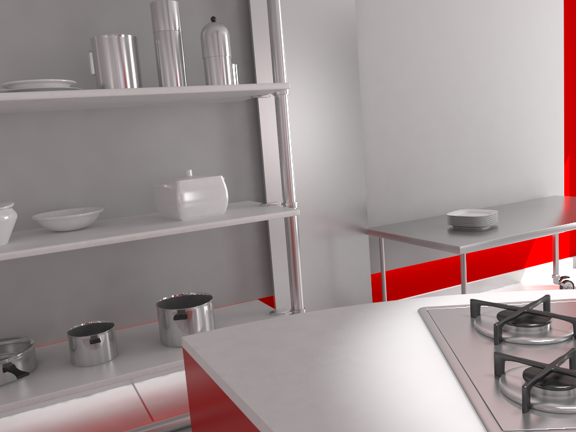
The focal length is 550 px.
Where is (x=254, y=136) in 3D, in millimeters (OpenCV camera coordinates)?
(-167, -398, 2757)

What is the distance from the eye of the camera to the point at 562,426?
0.60 metres

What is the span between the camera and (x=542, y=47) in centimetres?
362

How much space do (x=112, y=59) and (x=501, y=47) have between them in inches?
98.6

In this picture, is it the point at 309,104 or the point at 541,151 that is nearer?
the point at 309,104

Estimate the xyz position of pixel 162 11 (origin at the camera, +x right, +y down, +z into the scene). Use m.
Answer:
(-0.47, -0.76, 2.04)

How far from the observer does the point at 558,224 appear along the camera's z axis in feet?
8.99

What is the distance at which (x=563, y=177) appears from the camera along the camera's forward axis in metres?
3.83

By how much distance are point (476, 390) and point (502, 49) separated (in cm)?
323

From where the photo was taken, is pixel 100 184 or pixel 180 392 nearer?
pixel 100 184

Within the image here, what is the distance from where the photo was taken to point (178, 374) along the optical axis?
2.94 meters

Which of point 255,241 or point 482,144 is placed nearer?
point 255,241

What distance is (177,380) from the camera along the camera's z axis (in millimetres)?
2875

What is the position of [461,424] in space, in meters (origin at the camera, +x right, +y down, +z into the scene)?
(0.20, 0.24, 0.63)

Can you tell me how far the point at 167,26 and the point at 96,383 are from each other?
4.39ft

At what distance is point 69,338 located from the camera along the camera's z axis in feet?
6.87

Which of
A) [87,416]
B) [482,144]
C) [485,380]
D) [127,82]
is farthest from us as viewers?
[482,144]

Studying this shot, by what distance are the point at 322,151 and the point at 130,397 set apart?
1.59 metres

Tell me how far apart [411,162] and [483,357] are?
8.28ft

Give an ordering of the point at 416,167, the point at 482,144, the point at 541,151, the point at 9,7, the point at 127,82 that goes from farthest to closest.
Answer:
the point at 541,151 > the point at 482,144 > the point at 416,167 > the point at 9,7 > the point at 127,82

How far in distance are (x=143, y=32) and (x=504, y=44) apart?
2.25 metres

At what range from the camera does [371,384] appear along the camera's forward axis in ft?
2.46

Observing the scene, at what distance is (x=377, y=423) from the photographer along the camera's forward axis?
2.12 feet
